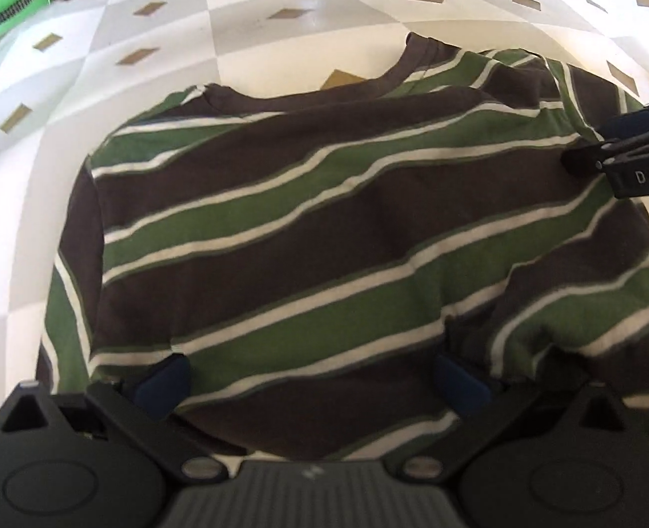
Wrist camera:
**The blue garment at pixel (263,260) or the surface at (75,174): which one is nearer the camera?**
Not in this picture.

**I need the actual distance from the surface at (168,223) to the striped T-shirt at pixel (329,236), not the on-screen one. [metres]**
0.074 m.

